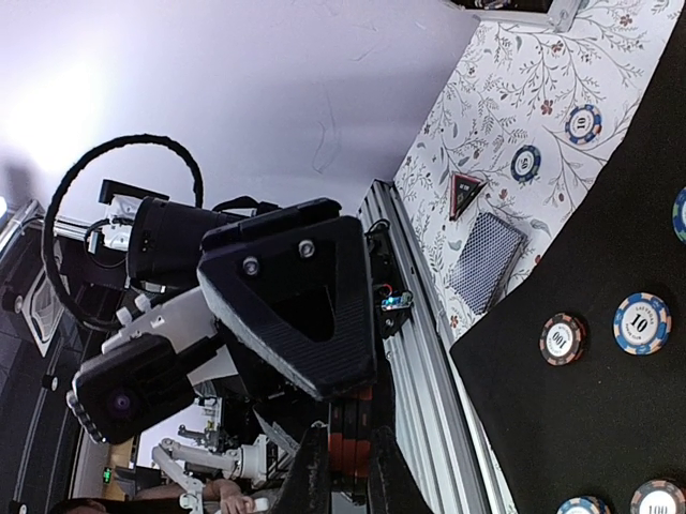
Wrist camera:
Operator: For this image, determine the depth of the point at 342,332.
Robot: 9.6 centimeters
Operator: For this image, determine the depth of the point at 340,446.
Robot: 8.0 centimeters
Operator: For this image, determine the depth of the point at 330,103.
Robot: 59.2 centimeters
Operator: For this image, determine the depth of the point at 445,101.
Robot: 50.8 centimeters
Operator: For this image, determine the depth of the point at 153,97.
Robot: 53.9 centimeters
